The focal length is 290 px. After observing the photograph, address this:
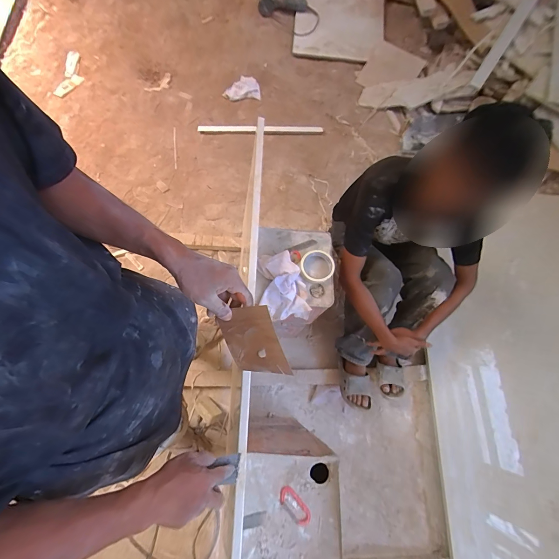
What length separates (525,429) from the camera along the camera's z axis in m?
1.185

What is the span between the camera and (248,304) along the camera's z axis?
1.345 ft

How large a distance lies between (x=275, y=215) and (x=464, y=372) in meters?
1.084

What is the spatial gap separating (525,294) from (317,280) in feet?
3.780

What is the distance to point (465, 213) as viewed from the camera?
25.96 inches

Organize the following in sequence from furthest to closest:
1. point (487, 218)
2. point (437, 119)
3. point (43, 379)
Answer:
point (437, 119) → point (487, 218) → point (43, 379)

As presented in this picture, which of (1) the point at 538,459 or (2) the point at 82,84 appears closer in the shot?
(1) the point at 538,459

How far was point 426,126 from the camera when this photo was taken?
5.151ft

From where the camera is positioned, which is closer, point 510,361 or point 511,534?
point 511,534

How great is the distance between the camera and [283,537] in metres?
0.638

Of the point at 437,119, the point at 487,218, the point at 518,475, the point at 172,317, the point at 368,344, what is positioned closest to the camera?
the point at 172,317

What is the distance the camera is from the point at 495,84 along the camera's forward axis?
1.541 metres

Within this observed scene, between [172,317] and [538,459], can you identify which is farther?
[538,459]

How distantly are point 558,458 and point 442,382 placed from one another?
1.641 ft

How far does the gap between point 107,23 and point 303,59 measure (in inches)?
47.52

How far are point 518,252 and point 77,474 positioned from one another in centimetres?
177.7

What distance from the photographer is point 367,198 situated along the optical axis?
0.829 metres

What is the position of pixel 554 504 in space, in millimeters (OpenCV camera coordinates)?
(1008, 825, 1093)

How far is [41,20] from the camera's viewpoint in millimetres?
1629

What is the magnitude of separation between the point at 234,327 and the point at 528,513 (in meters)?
1.416

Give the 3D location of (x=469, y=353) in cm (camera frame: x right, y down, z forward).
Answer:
(81.0, 31.5, 125.6)

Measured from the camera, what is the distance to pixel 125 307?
35.0 centimetres

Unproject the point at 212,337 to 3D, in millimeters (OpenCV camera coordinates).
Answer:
(-284, 246, 1211)
